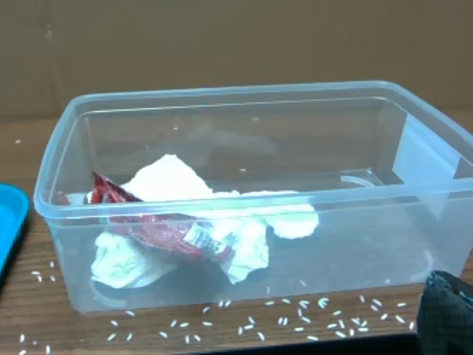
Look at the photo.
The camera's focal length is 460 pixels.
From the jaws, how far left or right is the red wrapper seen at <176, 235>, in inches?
Left by 0.5 in
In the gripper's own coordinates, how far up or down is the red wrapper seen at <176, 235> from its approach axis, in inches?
Down by 4.5 in
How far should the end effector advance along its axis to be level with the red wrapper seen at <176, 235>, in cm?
16.8 cm
